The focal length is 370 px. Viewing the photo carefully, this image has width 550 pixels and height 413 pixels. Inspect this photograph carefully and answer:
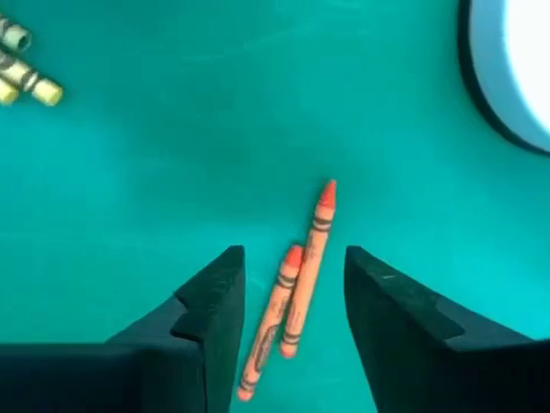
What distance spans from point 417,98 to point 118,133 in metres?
0.135

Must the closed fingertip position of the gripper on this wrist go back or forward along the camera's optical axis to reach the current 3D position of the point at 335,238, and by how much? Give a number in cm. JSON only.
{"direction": "forward", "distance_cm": 7.2}

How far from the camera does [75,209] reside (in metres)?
0.171

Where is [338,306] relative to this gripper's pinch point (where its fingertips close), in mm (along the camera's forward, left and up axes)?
(80, -24, -33)

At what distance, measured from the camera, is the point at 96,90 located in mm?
159

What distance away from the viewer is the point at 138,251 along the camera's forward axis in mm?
177

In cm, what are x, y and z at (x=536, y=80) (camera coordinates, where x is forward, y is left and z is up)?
(14.3, -10.0, 4.8)

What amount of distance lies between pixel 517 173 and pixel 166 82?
0.551ft

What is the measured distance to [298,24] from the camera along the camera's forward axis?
0.158 meters

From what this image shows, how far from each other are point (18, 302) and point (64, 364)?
184 millimetres

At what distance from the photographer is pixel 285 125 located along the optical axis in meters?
0.167

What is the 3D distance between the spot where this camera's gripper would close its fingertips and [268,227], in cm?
7.0

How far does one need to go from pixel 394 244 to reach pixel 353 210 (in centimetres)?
2.8

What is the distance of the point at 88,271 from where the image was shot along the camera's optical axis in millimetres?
178

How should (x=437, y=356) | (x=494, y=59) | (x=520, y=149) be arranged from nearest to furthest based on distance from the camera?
(x=437, y=356) → (x=494, y=59) → (x=520, y=149)

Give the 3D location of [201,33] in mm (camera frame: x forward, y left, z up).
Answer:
(157, 32, 73)

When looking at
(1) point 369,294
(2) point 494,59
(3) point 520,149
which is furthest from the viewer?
(3) point 520,149

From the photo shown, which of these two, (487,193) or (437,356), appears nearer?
(437,356)

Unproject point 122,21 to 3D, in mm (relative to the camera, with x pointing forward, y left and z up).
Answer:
(154, 64, 78)

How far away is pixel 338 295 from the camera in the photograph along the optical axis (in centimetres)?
18.8

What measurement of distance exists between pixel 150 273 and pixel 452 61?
0.557ft

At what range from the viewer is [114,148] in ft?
0.542

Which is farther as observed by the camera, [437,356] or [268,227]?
[268,227]

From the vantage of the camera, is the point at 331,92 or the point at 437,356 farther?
the point at 331,92

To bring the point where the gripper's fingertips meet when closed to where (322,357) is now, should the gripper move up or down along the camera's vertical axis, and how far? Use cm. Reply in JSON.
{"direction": "down", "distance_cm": 6.1}

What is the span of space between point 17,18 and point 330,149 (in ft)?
0.473

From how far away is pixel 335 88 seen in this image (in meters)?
0.165
